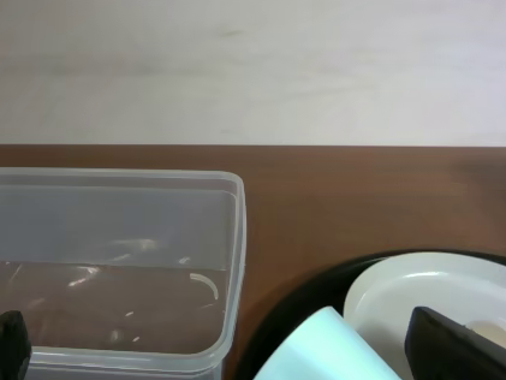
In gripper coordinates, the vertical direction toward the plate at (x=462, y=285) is down.
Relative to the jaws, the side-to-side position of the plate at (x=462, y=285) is 20.7 cm right.
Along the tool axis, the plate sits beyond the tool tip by 19.2 cm.
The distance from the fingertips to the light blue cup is 12.6 cm.
